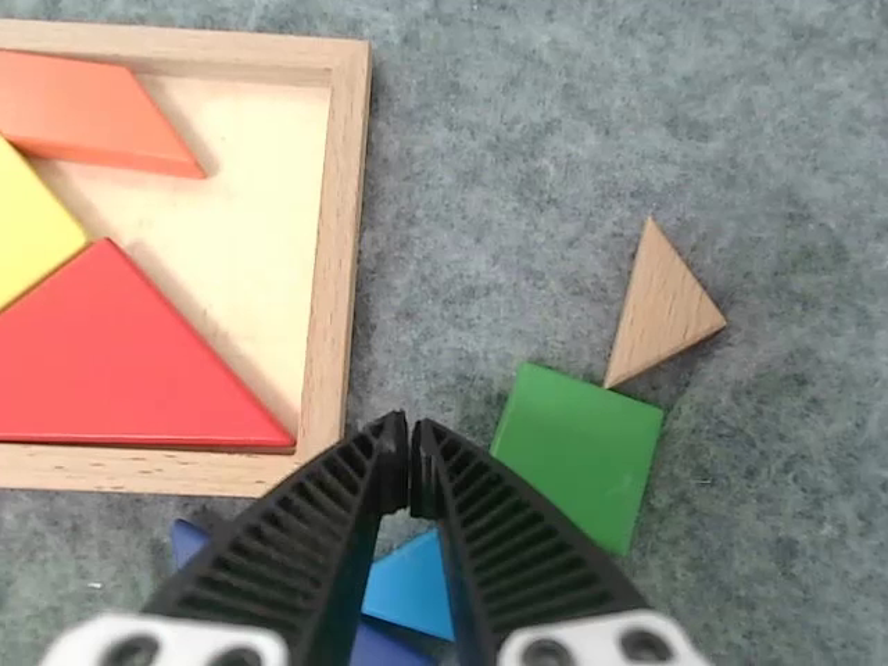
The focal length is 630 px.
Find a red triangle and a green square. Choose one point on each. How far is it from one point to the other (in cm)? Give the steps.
Red triangle: pixel (103, 366), depth ≈ 14.7 cm
Green square: pixel (580, 440), depth ≈ 14.7 cm
Gap in the image plane ≈ 11.2 cm
Depth gap = 14.7 − 14.7 = 0.0 cm
Straight-line distance = √(gap in the image plane² + depth gap²) = √(11.2² + 0.0²) = 11.2 cm
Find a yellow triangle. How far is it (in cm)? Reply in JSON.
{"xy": [42, 236], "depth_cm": 15.4}
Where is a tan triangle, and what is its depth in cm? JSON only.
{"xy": [668, 315], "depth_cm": 16.0}
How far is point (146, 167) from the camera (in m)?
0.166
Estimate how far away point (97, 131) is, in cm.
16.2
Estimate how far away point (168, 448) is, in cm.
14.8
